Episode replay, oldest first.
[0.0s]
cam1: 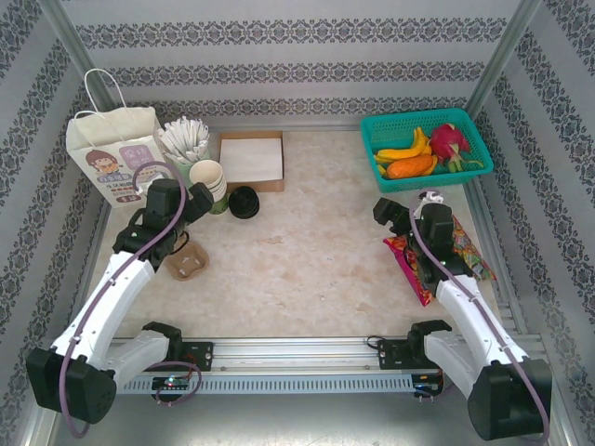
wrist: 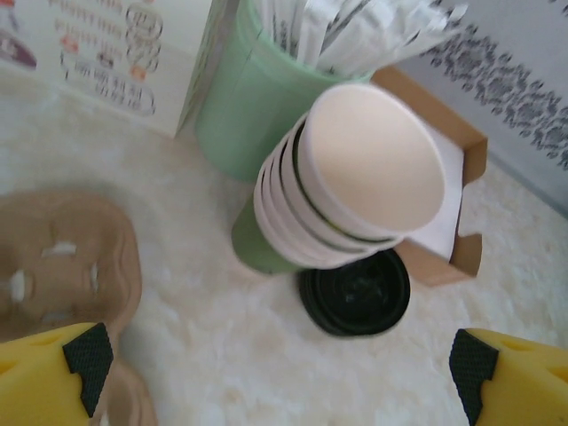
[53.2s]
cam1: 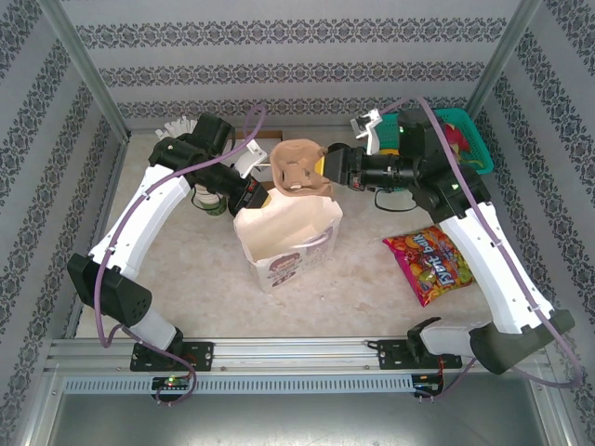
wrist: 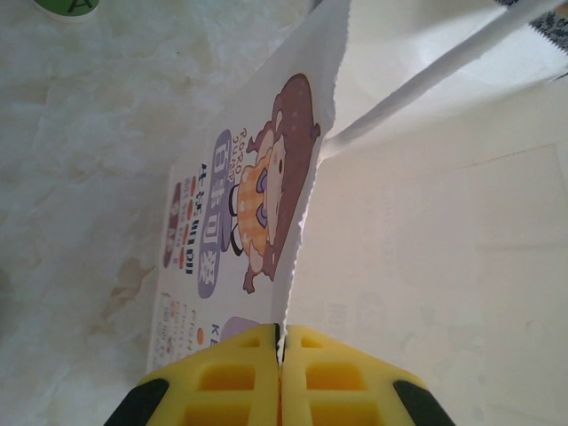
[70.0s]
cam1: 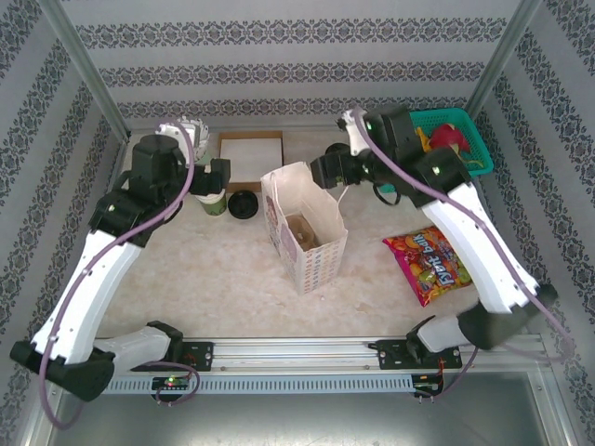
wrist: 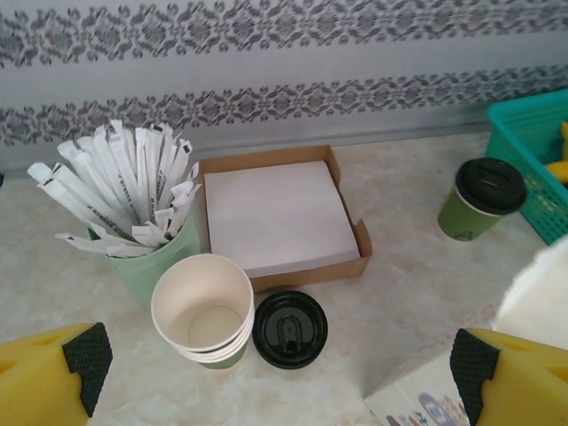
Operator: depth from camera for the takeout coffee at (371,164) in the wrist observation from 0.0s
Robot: 202 mm
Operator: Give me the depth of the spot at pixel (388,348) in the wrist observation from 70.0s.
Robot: 438 mm
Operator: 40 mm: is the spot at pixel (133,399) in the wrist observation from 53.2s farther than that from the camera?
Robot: Yes
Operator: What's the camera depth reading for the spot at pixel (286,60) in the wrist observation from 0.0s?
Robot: 207 mm
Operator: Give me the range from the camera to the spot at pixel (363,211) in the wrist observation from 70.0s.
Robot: 558 mm
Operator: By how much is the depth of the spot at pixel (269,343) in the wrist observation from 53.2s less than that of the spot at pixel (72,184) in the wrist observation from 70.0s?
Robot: 241 mm
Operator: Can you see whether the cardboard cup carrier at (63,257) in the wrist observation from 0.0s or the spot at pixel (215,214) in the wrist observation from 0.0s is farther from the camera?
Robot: The spot at pixel (215,214) in the wrist observation from 0.0s
